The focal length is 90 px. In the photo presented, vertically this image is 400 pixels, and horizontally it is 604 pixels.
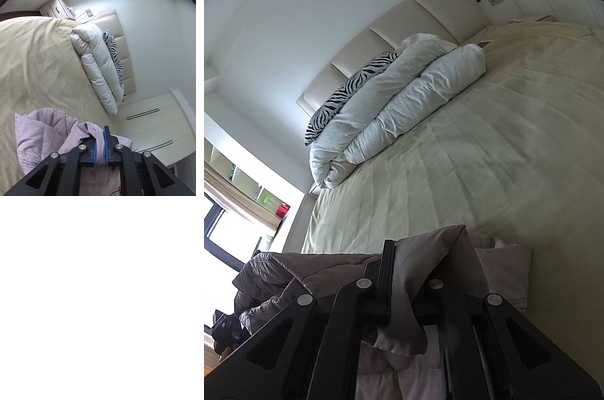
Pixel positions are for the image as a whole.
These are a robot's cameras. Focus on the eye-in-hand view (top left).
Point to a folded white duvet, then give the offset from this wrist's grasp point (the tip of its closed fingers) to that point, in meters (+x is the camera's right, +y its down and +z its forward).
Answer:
(99, 68), offset (0.008, -0.300, 0.631)

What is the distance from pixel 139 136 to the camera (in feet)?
5.942

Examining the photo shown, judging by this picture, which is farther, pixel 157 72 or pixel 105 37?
pixel 157 72

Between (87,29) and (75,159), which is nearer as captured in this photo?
(75,159)

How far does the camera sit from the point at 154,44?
138.7 centimetres

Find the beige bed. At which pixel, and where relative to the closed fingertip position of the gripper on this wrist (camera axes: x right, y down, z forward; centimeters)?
[23, 68], offset (-18.9, -12.3, 4.0)

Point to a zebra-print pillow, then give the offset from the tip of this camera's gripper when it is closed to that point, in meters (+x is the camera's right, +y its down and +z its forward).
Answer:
(114, 51), offset (0.135, -0.445, 0.581)

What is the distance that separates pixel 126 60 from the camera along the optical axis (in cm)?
157.0

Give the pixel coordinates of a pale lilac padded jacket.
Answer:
(38, 135)

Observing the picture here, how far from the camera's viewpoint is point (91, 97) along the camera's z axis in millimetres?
721

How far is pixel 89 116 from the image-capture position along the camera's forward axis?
1.854 ft

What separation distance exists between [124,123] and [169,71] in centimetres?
182.9

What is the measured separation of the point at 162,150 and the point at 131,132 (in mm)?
874

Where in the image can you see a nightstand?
(54, 9)

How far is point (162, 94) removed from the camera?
2245 mm

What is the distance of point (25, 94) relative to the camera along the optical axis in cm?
16.9

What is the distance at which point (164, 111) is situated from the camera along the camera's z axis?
190.8 cm

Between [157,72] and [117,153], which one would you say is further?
[157,72]

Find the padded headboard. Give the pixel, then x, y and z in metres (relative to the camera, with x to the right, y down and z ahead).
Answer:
(121, 37), at (0.400, -1.034, 1.294)

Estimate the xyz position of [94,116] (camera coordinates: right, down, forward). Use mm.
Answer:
(-28, 135, 649)

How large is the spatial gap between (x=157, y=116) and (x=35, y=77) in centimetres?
241.5

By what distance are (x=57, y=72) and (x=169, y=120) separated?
7.844 ft

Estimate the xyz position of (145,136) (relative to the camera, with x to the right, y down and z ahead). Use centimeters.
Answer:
(106.9, 85.3, 173.3)
